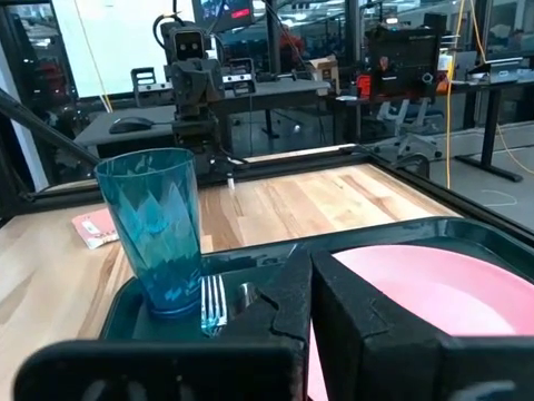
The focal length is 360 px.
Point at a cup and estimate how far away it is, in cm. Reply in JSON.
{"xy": [146, 177], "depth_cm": 30.4}
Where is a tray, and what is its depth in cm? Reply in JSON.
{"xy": [250, 263], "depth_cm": 44.5}
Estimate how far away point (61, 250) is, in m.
0.539
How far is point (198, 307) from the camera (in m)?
0.381
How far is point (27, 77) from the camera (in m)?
3.254
